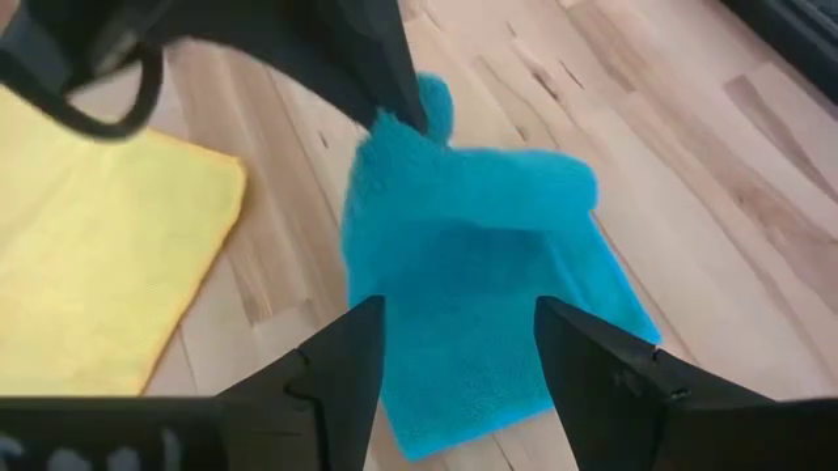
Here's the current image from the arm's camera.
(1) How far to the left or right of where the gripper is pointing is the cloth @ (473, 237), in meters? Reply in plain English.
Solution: I'd say 0.020 metres right.
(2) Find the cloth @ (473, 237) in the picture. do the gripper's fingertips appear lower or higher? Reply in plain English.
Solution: In the picture, the gripper's fingertips appear lower than the cloth @ (473, 237).
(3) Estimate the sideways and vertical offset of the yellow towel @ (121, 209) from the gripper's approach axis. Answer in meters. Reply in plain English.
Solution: You'd move 0.234 metres left and 0.034 metres down.
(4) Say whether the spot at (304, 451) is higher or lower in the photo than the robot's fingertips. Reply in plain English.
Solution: The spot at (304, 451) is lower in the photo.
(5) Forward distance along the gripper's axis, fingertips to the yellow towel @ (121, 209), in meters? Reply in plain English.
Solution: 0.205 metres along the approach axis.
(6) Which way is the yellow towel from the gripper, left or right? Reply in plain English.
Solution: The answer is left.
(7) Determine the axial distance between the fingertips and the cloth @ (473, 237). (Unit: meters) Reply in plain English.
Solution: Around 0.142 metres to go.
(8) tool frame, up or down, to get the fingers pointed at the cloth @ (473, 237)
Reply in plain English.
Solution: Go down.
